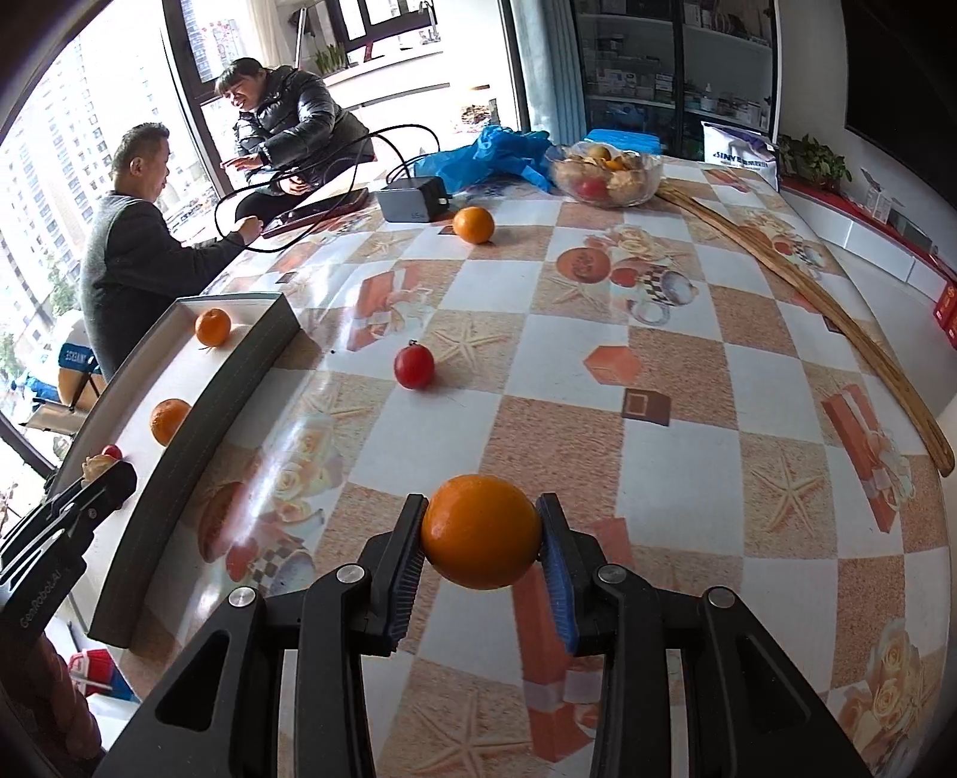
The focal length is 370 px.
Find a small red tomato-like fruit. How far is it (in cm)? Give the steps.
Pixel: (413, 365)
Edges: (399, 382), (430, 351)
Size in the image = sqrt((430 - 399)^2 + (382 - 351)^2) = 44 px
Real size: about 2.3 cm
Distance from the camera = focal length * real size / size in the image = 370 * 2.3 / 44 = 19.3 cm
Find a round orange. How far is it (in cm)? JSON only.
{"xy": [473, 222], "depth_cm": 27.1}
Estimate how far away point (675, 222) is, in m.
0.28
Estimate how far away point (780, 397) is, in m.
0.16
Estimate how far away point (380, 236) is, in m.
0.34
